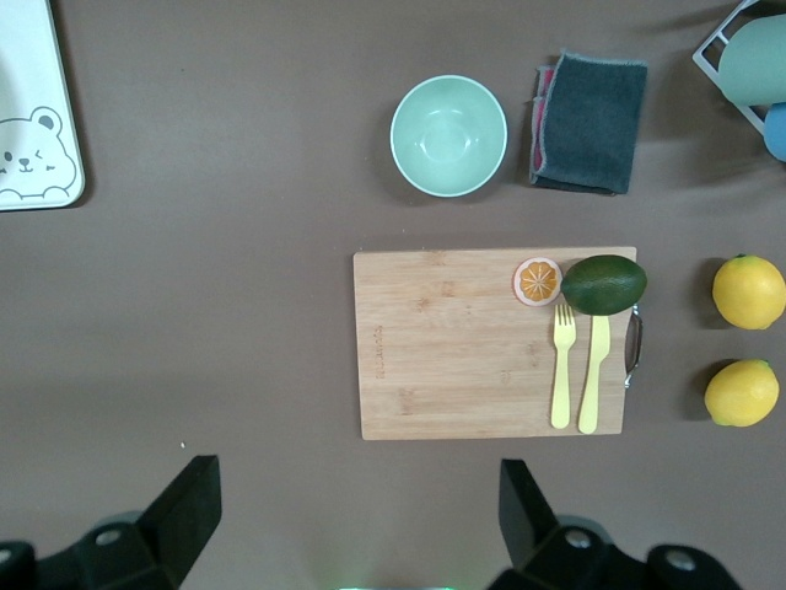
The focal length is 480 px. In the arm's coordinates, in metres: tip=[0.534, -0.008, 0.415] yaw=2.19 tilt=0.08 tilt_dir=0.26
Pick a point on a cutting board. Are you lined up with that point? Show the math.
Cutting board: pixel (457, 357)
Spot straight below the gripper: (392, 284)
Error right in the picture: about 0.077 m
Error up in the picture: about -0.090 m
Picture right, in the arm's axes = (cos(yaw), sin(yaw)) = (cos(2.19), sin(2.19)) = (-0.580, 0.814)
Picture up, in the arm's axes = (-sin(yaw), cos(yaw)) = (-0.814, -0.580)
Move = error right * picture right + error up * picture up = 0.077 * (-0.580, 0.814) + (-0.090) * (-0.814, -0.580) = (0.029, 0.115) m
New position = tip + move = (0.534, -0.008) + (0.029, 0.115) = (0.563, 0.107) m
Length of the move = sqrt(0.029^2 + 0.115^2) = 0.119 m
Lined up (within 0.02 m)? 0.119 >= 0.02, so no
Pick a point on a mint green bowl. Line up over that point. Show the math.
Mint green bowl: pixel (448, 129)
Spot straight below the gripper: (392, 284)
Error right in the picture: about 0.064 m
Error up in the picture: about 0.173 m
Picture right, in the arm's axes = (cos(yaw), sin(yaw)) = (cos(2.19), sin(2.19)) = (-0.580, 0.814)
Picture up, in the arm's axes = (-sin(yaw), cos(yaw)) = (-0.814, -0.580)
Move = error right * picture right + error up * picture up = 0.064 * (-0.580, 0.814) + 0.173 * (-0.814, -0.580) = (-0.178, -0.048) m
New position = tip + move = (0.534, -0.008) + (-0.178, -0.048) = (0.356, -0.056) m
Length of the move = sqrt((-0.178)^2 + (-0.048)^2) = 0.184 m
Lined up to begin with (within 0.02 m)? 0.184 >= 0.02, so no
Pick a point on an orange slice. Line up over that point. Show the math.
Orange slice: pixel (538, 275)
Spot straight below the gripper: (392, 284)
Error right in the picture: about 0.169 m
Error up in the picture: about 0.010 m
Picture right, in the arm's axes = (cos(yaw), sin(yaw)) = (cos(2.19), sin(2.19)) = (-0.580, 0.814)
Picture up, in the arm's axes = (-sin(yaw), cos(yaw)) = (-0.814, -0.580)
Move = error right * picture right + error up * picture up = 0.169 * (-0.580, 0.814) + 0.010 * (-0.814, -0.580) = (-0.106, 0.132) m
New position = tip + move = (0.534, -0.008) + (-0.106, 0.132) = (0.428, 0.124) m
Length of the move = sqrt((-0.106)^2 + 0.132^2) = 0.169 m
Lined up to begin with (within 0.02 m)? 0.169 >= 0.02, so no
